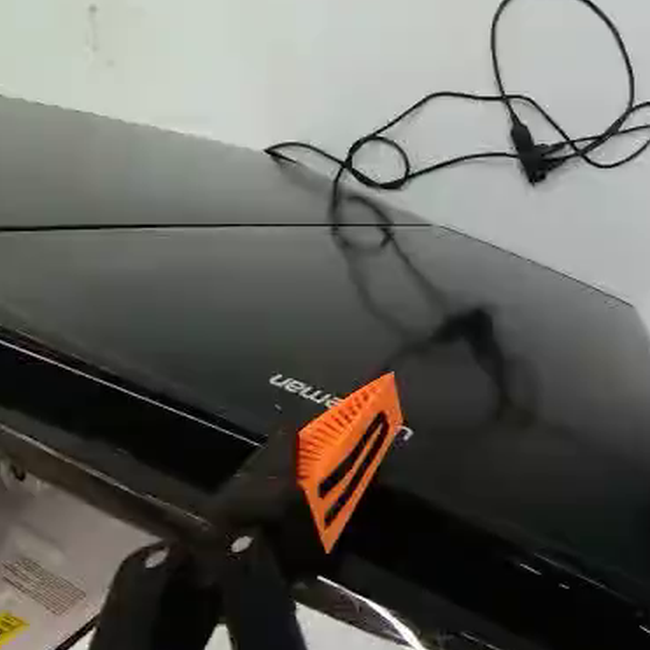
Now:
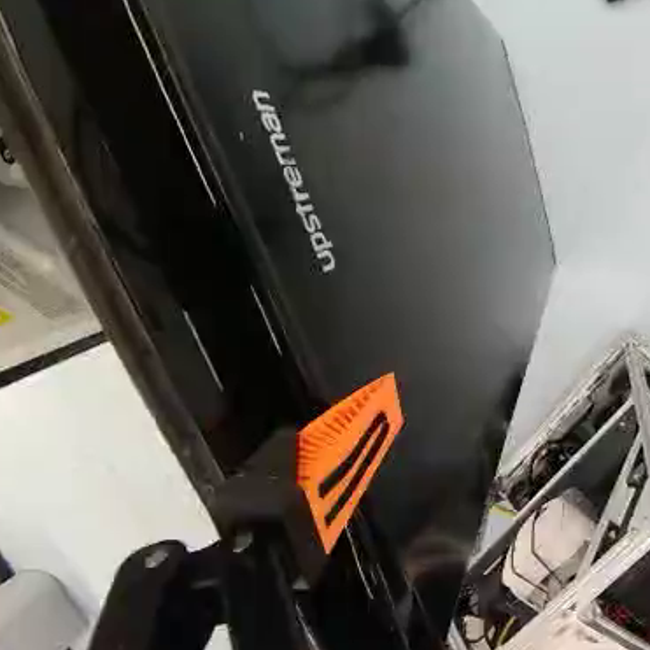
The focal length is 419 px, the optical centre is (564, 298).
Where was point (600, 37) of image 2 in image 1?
[530, 212]
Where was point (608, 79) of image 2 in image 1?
[544, 244]
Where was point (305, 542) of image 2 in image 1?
on the gripper
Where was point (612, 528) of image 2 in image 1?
out of view
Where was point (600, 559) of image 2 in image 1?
out of view
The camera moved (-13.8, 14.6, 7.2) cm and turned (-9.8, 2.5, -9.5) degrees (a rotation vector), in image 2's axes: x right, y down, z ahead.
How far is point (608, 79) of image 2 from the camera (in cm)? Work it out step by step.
Same point in image 1: (544, 244)
Lens distortion: small
Without the rotation = (544, 244) rotated by (9.8, -2.5, 9.5) degrees = (540, 165)
Shift in y = 165 - 79 = 86 px
Pixels from centre = 165 - 298 = -133 px
Depth = (focal length * move down - pixels from centre * move ahead) / shift = (419 * 14.6 - (-133) * 7.2) / 86 = (6117.4 - (-957.6)) / 86 = 7075 / 86 = 82.3 cm
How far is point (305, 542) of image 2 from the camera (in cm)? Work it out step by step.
Same point in image 1: it moves with the camera, so can't triangulate
Depth by eye: about 11.6 cm
